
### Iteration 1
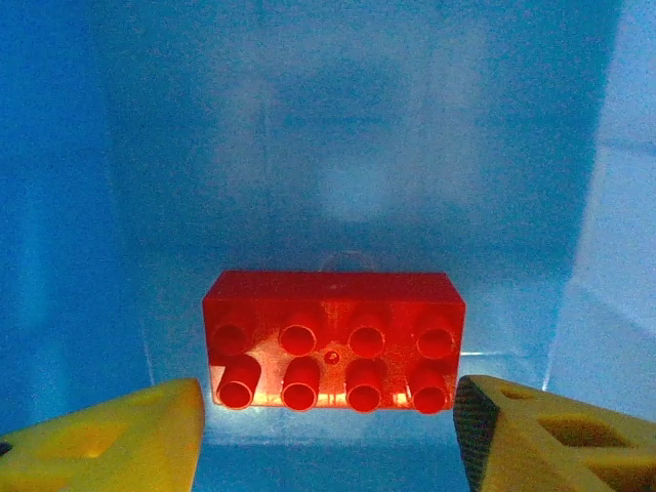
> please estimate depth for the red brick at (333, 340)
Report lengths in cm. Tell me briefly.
Somewhere near 10.2 cm.
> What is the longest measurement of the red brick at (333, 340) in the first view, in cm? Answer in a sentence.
It measures roughly 6.4 cm.

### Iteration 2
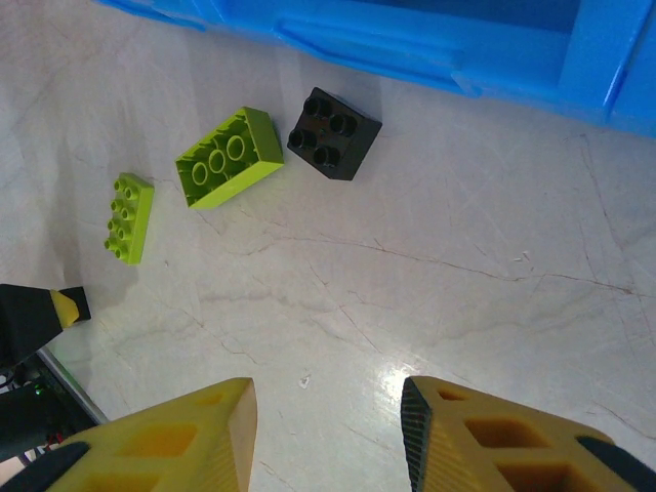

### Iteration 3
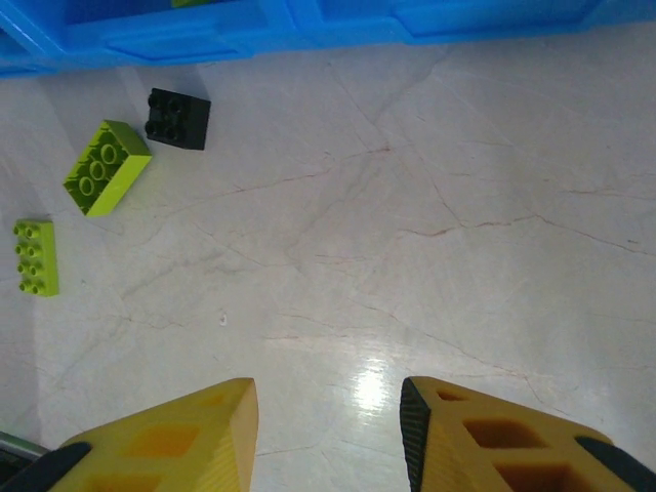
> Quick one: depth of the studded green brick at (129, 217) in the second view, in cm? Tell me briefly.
Roughly 29.1 cm from the viewpoint.
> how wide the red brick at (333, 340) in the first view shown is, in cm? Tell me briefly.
Around 3.6 cm, I'd say.
